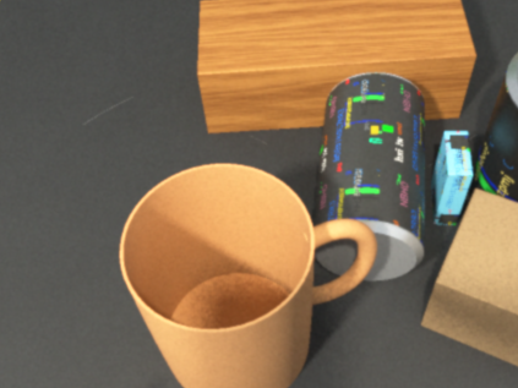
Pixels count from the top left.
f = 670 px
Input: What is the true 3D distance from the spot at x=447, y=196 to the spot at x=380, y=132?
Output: 5.9 centimetres
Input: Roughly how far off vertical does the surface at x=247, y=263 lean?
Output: 2°
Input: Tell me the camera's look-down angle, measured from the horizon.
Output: 55°
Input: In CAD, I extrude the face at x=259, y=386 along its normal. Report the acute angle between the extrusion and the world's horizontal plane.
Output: 1°
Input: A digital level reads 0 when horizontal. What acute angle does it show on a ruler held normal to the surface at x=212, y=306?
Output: 90°
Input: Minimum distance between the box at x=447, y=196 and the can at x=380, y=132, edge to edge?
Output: 0.9 centimetres
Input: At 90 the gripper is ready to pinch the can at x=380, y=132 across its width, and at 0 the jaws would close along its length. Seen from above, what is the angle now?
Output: 81°
